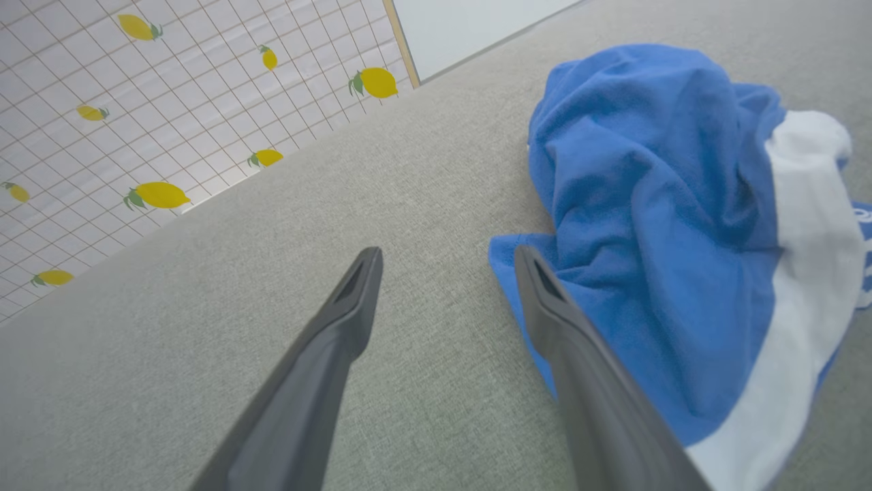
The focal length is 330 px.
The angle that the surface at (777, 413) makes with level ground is 23°.
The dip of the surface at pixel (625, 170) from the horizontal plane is 55°.
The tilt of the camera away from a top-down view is 43°.
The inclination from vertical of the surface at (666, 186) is 25°.
